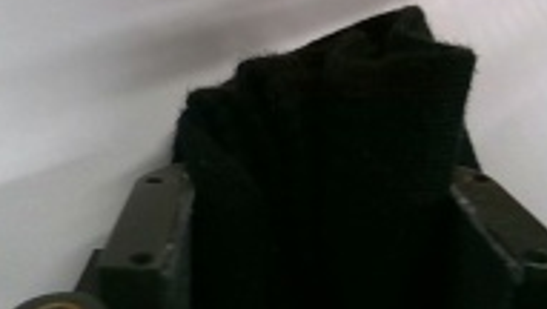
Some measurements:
Operator: What's the camera's distance to the surface at (18, 164)?
Robot: ~0.10m
Operator: What's the camera's distance to the cloth @ (327, 121)?
Robot: ~0.09m
Operator: What's the camera's distance to the surface at (416, 187)?
Robot: ~0.09m
Operator: What's the camera's distance to the surface at (173, 58)?
Robot: ~0.13m
Operator: What's the camera's distance to the surface at (170, 113)?
Robot: ~0.12m
Operator: What's the camera's distance to the surface at (253, 12)?
Robot: ~0.15m
Operator: Calculate the distance from the cloth @ (327, 121) to the surface at (545, 135).
Robot: ~0.17m
Operator: Quick sanity check: the surface at (545, 135) more than 0.1m out from the camera?
Robot: yes
